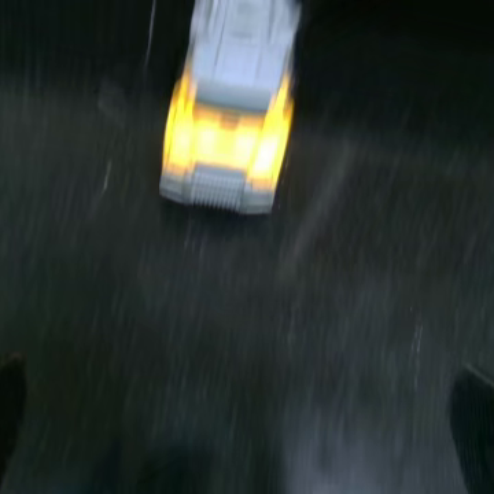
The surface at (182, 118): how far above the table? 0.05 m
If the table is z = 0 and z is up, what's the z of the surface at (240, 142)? 0.05 m
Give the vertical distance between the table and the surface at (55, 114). 0.00 m
